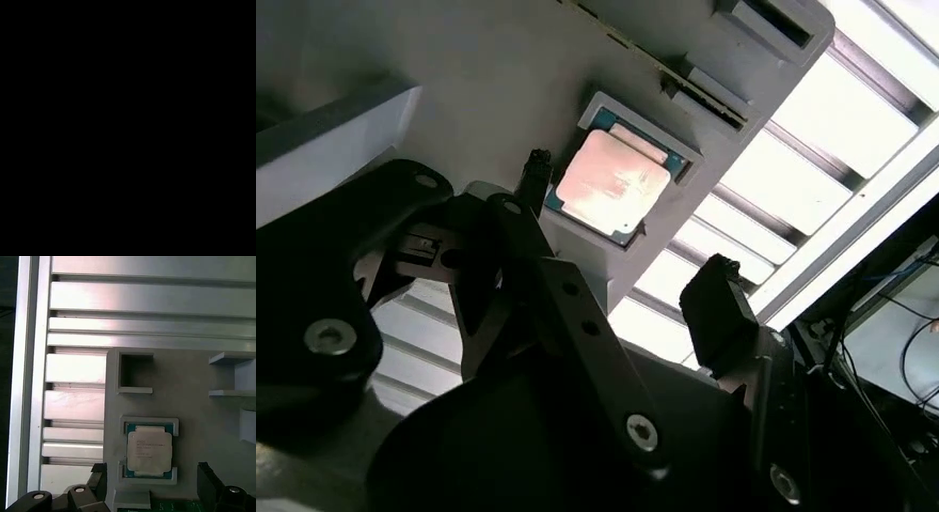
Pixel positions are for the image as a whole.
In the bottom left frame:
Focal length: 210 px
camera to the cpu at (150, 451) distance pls The camera is 20.3 centimetres from the cpu at (150, 451).
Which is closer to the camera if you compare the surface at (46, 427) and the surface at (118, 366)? The surface at (118, 366) is closest.
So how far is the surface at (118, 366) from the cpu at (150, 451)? ~8.7 centimetres
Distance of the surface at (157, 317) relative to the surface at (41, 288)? That's roughly 13.2 centimetres.
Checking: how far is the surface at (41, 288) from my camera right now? About 23.8 centimetres from the camera.
